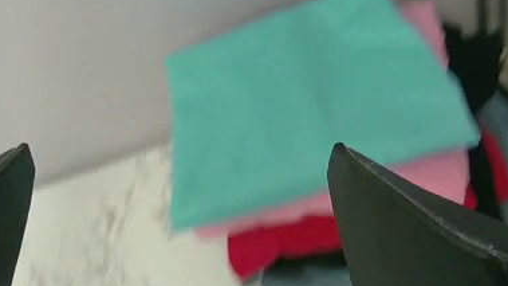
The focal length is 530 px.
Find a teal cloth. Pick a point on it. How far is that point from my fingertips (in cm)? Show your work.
Where the fingertips would meet: pixel (179, 162), depth ≈ 14.9 cm
Teal cloth: pixel (330, 70), depth ≈ 45.2 cm
Ahead = object depth - fingertip depth = 45.2 - 14.9 = 30.3 cm
Right of the fingertips ≈ 12.6 cm
Down from the fingertips ≈ -3.6 cm
Distance = √(ahead² + right² + down²) = √(30.3² + 12.6² + (-3.6)²) = 33.0 cm
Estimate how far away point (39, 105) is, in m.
0.64
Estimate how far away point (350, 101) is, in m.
0.42
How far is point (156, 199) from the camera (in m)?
0.66
